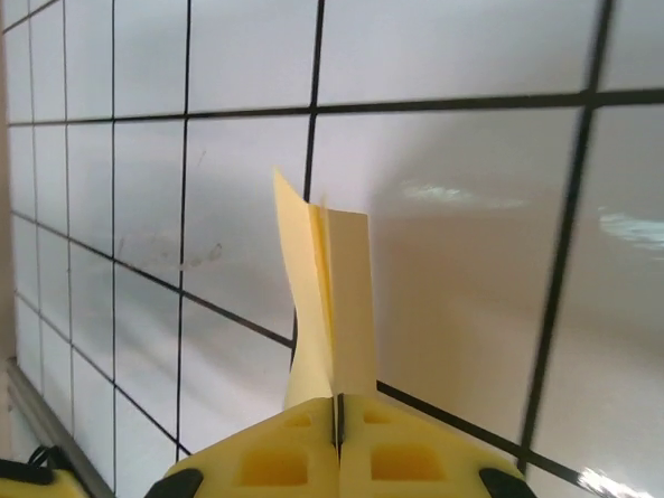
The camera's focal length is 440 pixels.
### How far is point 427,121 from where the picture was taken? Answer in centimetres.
14.4

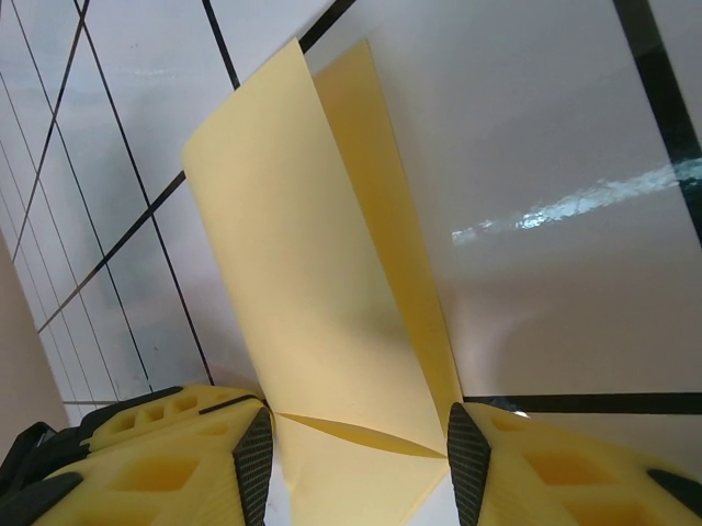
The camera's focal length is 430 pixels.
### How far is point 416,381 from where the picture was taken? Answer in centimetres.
10.8

